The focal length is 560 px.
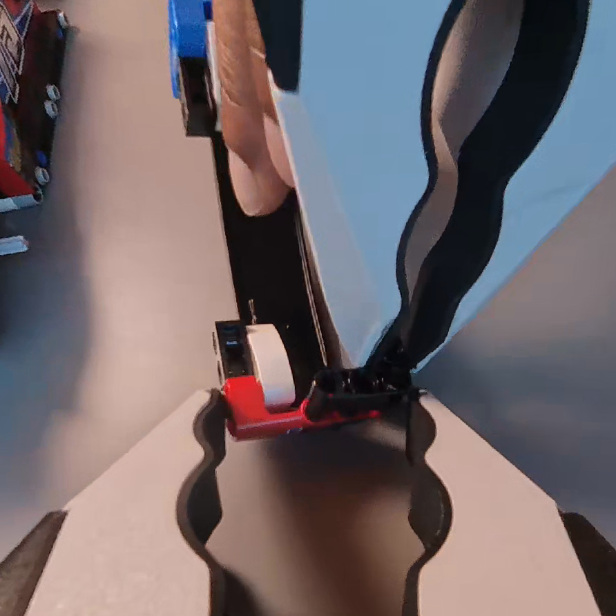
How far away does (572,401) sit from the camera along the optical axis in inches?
5.75

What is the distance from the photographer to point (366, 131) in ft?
0.302

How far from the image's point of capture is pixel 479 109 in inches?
4.75

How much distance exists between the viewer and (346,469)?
0.147 m

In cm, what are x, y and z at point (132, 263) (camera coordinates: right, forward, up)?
(-5.9, 19.9, 1.2)

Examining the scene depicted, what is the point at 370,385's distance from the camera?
0.130 metres

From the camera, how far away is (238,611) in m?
0.131

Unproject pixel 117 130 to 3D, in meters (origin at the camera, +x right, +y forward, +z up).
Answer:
(-0.071, 0.234, 0.061)

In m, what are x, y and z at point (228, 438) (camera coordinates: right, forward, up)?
(-0.023, 0.158, -0.039)

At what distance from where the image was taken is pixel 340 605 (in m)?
0.127

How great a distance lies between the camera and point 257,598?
0.132m

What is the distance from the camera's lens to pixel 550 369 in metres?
0.152
